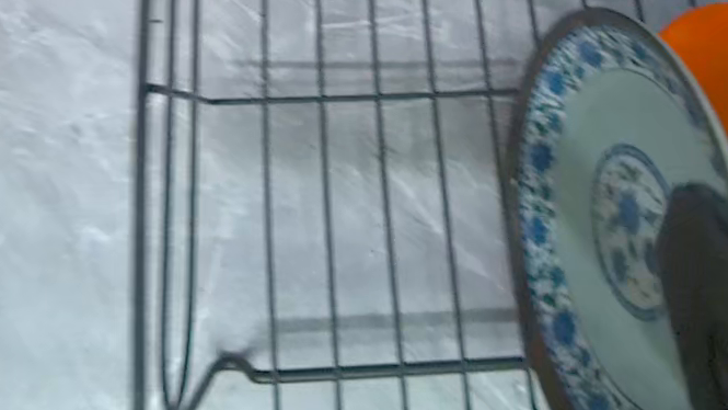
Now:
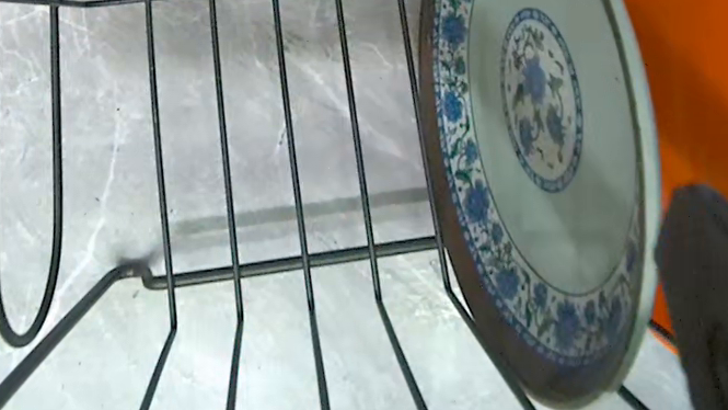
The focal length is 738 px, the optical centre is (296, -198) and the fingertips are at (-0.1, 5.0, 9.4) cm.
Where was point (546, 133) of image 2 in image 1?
[640, 264]
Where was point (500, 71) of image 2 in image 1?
[592, 201]
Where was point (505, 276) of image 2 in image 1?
[595, 401]
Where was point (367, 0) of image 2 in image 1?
[456, 121]
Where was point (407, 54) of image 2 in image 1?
[497, 176]
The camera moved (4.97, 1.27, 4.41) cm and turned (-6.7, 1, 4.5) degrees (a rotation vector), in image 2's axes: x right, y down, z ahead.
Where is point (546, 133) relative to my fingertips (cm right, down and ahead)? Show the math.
Match in image 1: (640, 264)
Lens distortion: small
Without the rotation = (640, 264) rotated by (6.7, -1, -4.5) degrees = (634, 123)
Parallax in x = 634 - 546 = 88 px
Pixels from centre = 634 - 296 = 338 px
Depth = (focal length * move right - pixels from centre * move ahead) / parallax = (738 * 4.97 - 338 * 4.41) / 88 = (3667.86 - 1490.58) / 88 = 2177.28 / 88 = 24.7 cm
Right of the camera ~ 8.4 cm
Down from the camera ~ 10.4 cm
Offset = (right, down, depth) - fingertips = (8.4, 10.4, 24.7) - (-0.1, 5.0, 9.4) = (8.5, 5.4, 15.3) cm
If I closed now, would that point be between the fingertips? no
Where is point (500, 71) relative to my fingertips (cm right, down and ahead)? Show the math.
Match in image 1: (592, 201)
Lens distortion: small
Without the rotation = (592, 201) rotated by (6.7, -1, -4.5) degrees = (588, 71)
Parallax in x = 588 - 500 = 88 px
Pixels from centre = 588 - 296 = 292 px
Depth = (focal length * move right - pixels from centre * move ahead) / parallax = (738 * 4.97 - 292 * 4.41) / 88 = (3667.86 - 1287.72) / 88 = 2380.14 / 88 = 27.0 cm
Right of the camera ~ 7.5 cm
Down from the camera ~ 9.2 cm
Offset = (right, down, depth) - fingertips = (7.5, 9.2, 27.0) - (-0.1, 5.0, 9.4) = (7.6, 4.2, 17.6) cm
If I closed now, would that point be between the fingertips? no
